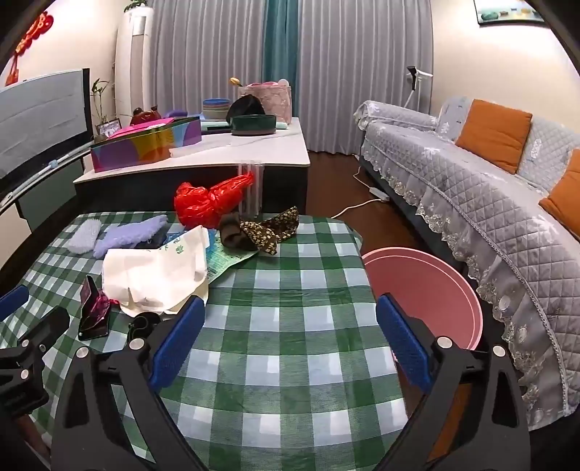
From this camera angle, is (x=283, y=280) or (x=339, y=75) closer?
(x=283, y=280)

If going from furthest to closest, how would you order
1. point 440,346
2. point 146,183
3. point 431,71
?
1. point 431,71
2. point 146,183
3. point 440,346

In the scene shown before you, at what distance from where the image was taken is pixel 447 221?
62.2 centimetres

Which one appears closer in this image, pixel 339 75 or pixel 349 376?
pixel 349 376

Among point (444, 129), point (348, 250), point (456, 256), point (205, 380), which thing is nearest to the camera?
point (205, 380)

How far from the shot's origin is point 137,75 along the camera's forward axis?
3.998ft

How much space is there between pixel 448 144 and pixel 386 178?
539 millimetres

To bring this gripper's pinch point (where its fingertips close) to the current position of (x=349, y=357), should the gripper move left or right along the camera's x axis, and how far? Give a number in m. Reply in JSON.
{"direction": "right", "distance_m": 0.057}

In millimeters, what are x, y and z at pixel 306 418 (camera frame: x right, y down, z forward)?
(14, 151, 140)

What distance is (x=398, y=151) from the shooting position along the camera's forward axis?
3.263ft

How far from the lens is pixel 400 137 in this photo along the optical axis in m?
0.967

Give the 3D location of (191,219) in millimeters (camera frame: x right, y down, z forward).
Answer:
(-151, -28, 320)

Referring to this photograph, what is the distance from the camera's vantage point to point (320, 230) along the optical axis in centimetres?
37.2

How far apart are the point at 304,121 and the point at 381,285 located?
1.991m

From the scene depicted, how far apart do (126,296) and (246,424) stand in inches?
7.04

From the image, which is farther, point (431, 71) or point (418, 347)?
point (431, 71)

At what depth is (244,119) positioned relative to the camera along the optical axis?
58.7cm

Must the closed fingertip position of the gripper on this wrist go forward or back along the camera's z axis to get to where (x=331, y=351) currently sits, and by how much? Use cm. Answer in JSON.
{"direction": "forward", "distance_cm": 6.7}

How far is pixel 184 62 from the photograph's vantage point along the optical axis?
59.81 inches

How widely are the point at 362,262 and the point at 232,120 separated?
1.874 feet

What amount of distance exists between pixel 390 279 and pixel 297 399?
1.074ft

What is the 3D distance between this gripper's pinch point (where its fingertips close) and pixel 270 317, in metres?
0.115

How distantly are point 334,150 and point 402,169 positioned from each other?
130.0cm

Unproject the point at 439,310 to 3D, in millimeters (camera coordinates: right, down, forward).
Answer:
(302, 145, 357)

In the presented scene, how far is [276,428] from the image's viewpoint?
5.21 inches

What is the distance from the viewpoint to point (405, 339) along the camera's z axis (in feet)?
0.235

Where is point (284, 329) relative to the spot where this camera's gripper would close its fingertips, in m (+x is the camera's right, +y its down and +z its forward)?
(-0.007, 0.059, 0.090)
